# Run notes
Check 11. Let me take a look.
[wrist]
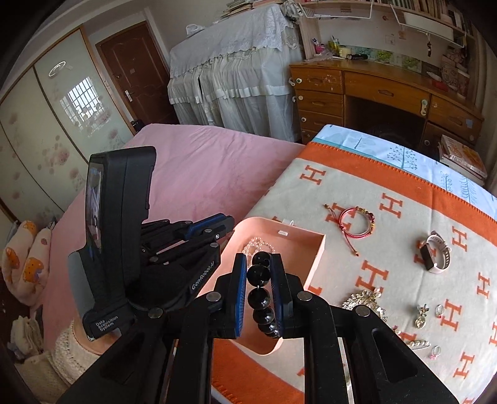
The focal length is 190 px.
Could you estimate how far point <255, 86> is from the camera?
Estimated at 43.0 inches.
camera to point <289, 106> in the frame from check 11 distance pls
Approximately 47.8 inches.
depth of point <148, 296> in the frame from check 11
Somewhere near 3.4 inches.
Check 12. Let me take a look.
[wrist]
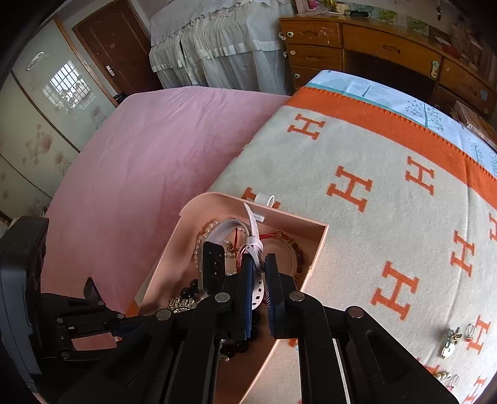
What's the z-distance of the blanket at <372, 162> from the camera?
Looks like 7.8 inches.
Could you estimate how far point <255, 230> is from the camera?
Close to 5.0 inches.
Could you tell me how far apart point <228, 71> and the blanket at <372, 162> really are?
About 53.2 inches, straight-line.
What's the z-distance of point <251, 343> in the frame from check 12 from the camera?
Depth: 5.8 inches.
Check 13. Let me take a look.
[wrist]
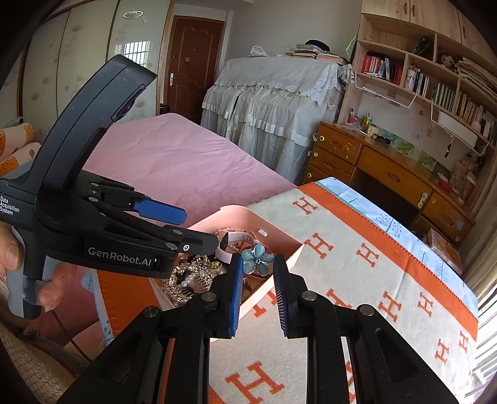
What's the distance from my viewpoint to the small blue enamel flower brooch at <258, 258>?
The camera is 4.9 inches from the small blue enamel flower brooch at <258, 258>.
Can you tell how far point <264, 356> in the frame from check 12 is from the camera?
5.4 inches from the camera.
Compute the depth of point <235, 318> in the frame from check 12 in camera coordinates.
Close to 2.7 inches.
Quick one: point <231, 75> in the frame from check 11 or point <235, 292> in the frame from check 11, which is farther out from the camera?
It's point <231, 75> in the frame from check 11.
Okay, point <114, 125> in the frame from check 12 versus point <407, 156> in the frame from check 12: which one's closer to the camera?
Point <407, 156> in the frame from check 12 is nearer the lens.
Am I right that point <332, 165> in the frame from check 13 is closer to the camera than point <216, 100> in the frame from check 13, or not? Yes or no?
Yes
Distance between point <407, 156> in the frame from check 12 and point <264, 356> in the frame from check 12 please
Best guess: 11.3 inches.
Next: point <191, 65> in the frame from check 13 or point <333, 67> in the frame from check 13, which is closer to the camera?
Looks like point <333, 67> in the frame from check 13.
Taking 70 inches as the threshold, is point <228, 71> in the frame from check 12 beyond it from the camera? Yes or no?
No
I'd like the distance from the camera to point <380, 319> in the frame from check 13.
About 2.2 inches.
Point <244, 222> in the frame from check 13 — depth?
Close to 12.2 inches.
